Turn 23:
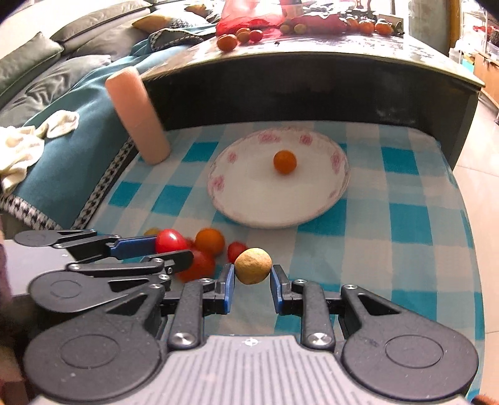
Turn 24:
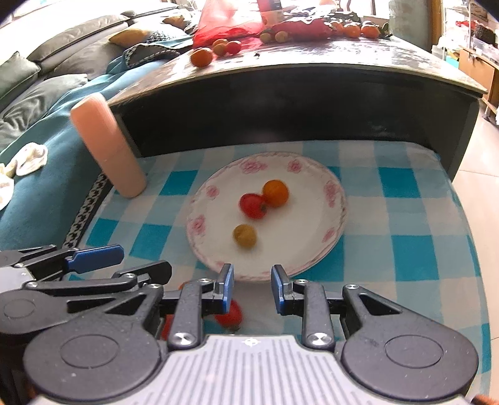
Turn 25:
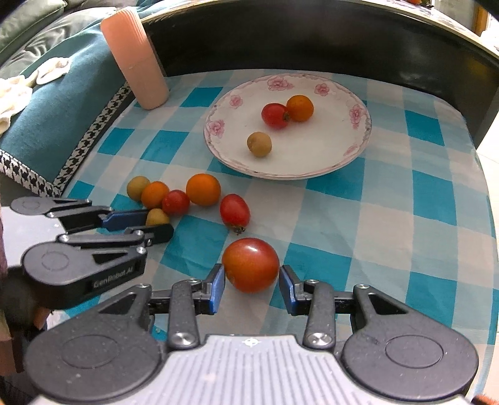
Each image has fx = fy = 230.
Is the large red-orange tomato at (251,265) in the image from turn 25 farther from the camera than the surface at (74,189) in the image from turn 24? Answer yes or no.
No.
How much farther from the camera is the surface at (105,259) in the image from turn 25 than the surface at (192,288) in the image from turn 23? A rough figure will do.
36 mm.
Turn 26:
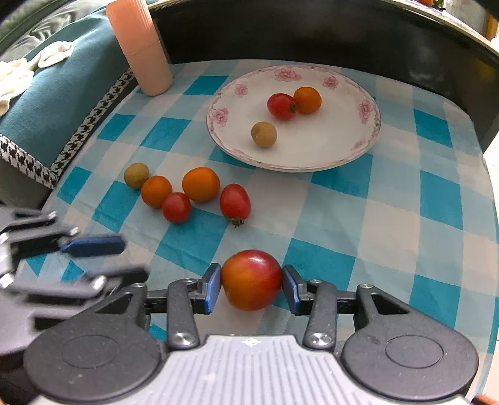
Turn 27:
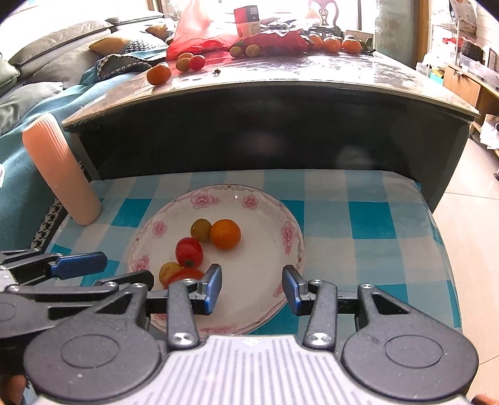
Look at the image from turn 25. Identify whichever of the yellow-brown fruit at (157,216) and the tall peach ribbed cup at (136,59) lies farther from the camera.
The tall peach ribbed cup.
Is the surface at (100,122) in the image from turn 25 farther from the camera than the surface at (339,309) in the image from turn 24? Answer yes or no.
Yes.
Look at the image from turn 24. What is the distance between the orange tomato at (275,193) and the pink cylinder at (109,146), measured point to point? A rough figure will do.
Roughly 249 mm.
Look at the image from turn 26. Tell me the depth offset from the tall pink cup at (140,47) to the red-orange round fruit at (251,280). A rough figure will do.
Roughly -115 mm.
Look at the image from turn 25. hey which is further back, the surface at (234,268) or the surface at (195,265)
The surface at (195,265).
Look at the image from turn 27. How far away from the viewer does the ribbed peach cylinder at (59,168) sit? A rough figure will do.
Roughly 233 mm.
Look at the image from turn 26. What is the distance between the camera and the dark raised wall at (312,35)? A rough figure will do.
Roughly 246 mm.
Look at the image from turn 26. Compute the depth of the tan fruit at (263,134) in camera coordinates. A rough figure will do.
Roughly 211 mm.
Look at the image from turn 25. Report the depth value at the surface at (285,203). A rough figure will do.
Roughly 217 mm.
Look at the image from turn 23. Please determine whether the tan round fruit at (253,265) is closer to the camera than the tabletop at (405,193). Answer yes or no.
Yes.
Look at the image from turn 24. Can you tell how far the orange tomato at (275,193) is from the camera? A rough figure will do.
Roughly 268 mm.
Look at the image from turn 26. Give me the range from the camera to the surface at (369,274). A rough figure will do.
Roughly 163 mm.
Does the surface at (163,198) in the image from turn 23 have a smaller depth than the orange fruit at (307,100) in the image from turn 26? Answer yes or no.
No.
